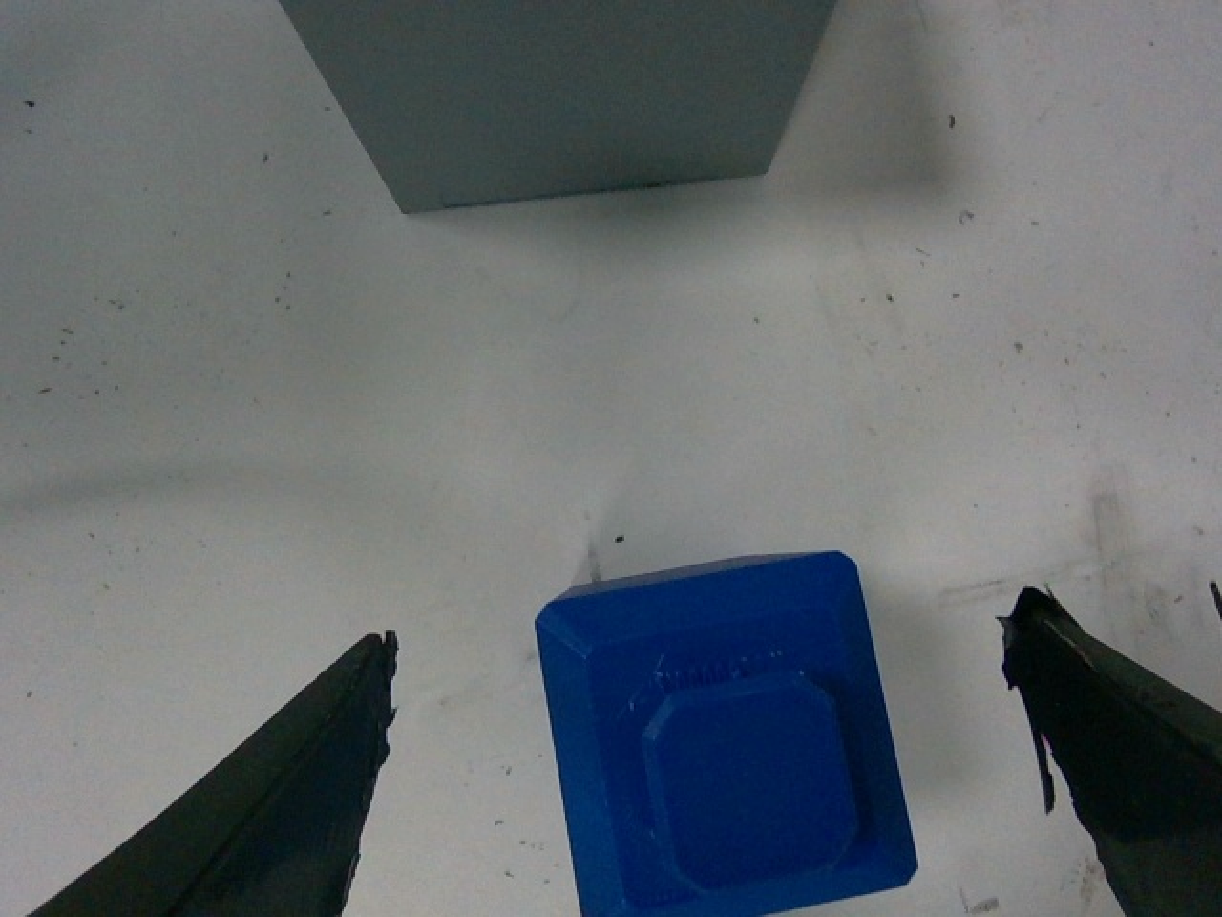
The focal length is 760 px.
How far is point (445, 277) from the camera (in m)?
0.182
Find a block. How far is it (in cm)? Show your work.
Position in the image: (472, 100)
Endpoints: (340, 106), (793, 106)
Span in pixels = 793 − 340 = 453 px
Actual span ≈ 9.1 cm
Distance from the camera = focal length × actual span / span in pixels = 760 × 9.1 / 453 = 15.3 cm
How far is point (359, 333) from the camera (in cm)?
17.9
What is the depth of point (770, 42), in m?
0.138
